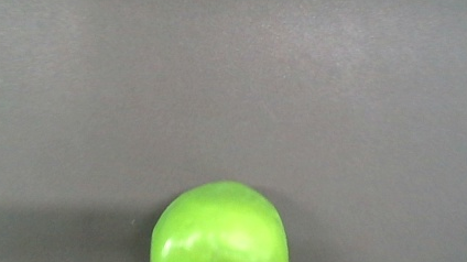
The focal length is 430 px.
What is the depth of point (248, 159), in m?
0.274
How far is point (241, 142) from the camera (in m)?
0.274
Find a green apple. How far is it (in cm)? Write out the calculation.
Position in the image: (219, 258)
Opposite edges: (151, 255), (288, 255)
Apparent size = 288 − 151 = 137 px
Actual size ≈ 6.9 cm
Depth = focal length × actual size ÷ apparent size = 430 × 6.9 ÷ 137 = 21.7 cm
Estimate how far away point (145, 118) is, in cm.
27.4
